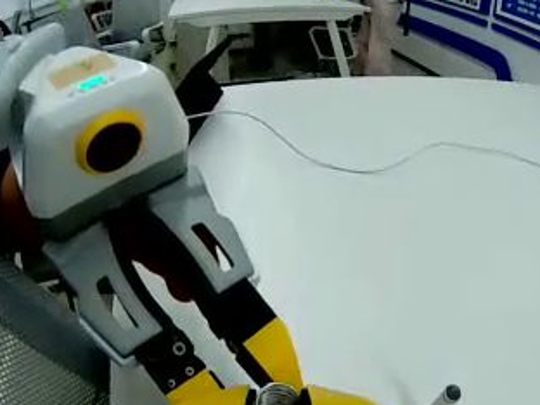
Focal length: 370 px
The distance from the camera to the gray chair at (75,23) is 1.84 m.
